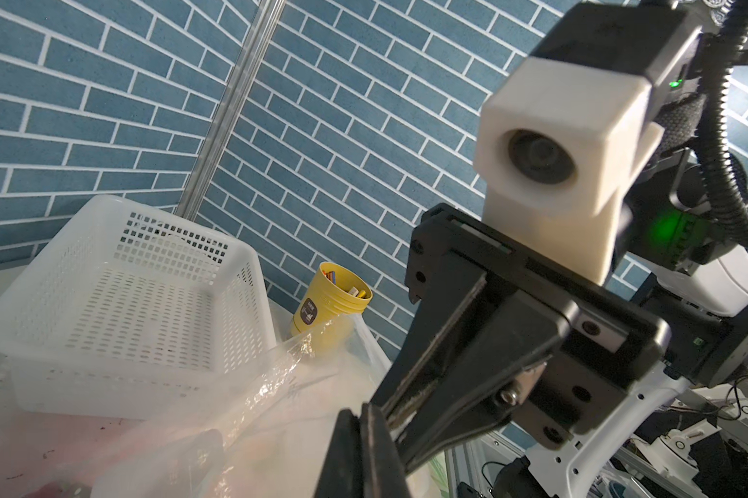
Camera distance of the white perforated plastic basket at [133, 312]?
48.3 cm
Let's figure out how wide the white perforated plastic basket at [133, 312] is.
36.6 cm
